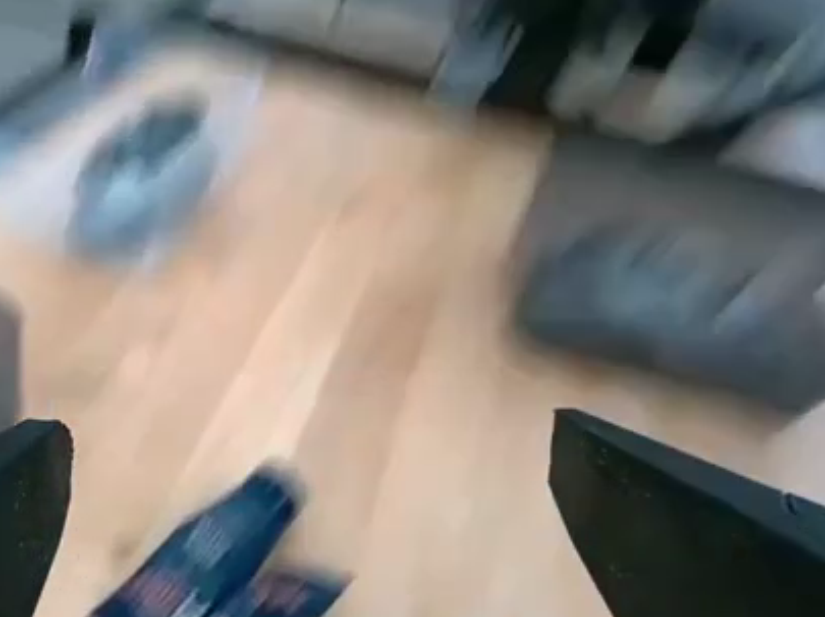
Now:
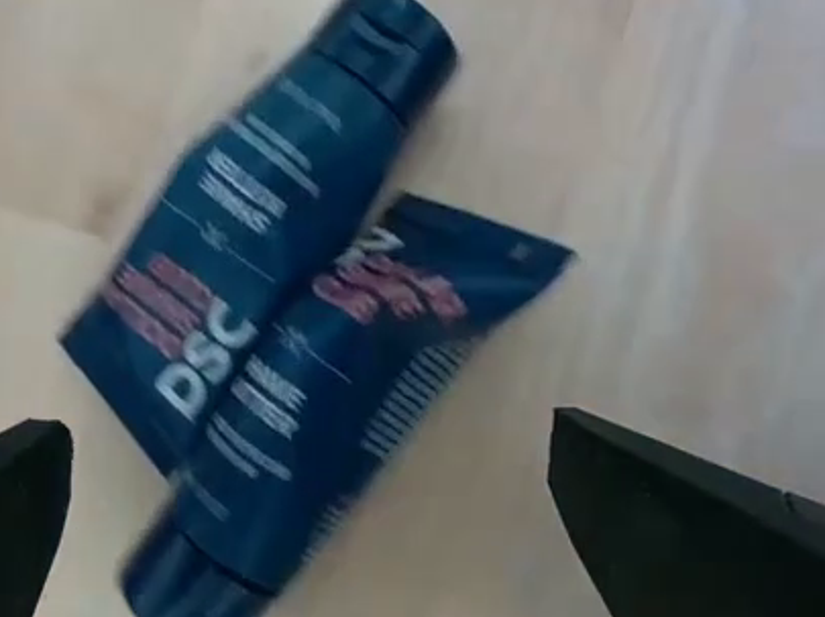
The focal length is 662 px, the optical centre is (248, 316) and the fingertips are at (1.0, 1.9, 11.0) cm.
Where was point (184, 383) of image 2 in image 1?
out of view
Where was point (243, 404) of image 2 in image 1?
out of view
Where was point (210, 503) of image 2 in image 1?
out of view
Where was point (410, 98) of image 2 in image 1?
[288, 509]
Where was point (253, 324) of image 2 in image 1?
[209, 603]
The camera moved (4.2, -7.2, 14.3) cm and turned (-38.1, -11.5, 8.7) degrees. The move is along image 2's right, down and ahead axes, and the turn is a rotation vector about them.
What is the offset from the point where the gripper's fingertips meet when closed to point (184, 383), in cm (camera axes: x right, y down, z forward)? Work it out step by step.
Match in image 1: out of view, so can't triangulate
Estimated depth ≈ 13.1 cm
Right of the camera = (x - centre x) * depth / focal length = (184 - 248) * 13.1 / 662 = -1.3 cm
Down from the camera = (y - centre y) * depth / focal length = (383 - 316) * 13.1 / 662 = 1.3 cm
Offset = (right, down, depth) - fingertips = (-1.3, 1.3, 13.1) - (1.0, 1.9, 11.0) = (-2.3, -0.6, 2.1) cm
Between the fingers? no
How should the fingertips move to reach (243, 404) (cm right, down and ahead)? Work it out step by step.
Match in image 1: out of view, so can't triangulate
Estimated depth ≈ 11.7 cm
Right of the camera = (x - centre x) * depth / focal length = (243 - 248) * 11.7 / 662 = -0.1 cm
Down from the camera = (y - centre y) * depth / focal length = (404 - 316) * 11.7 / 662 = 1.6 cm
Offset = (right, down, depth) - fingertips = (-0.1, 1.6, 11.7) - (1.0, 1.9, 11.0) = (-1.1, -0.3, 0.7) cm
Between the fingers? maybe
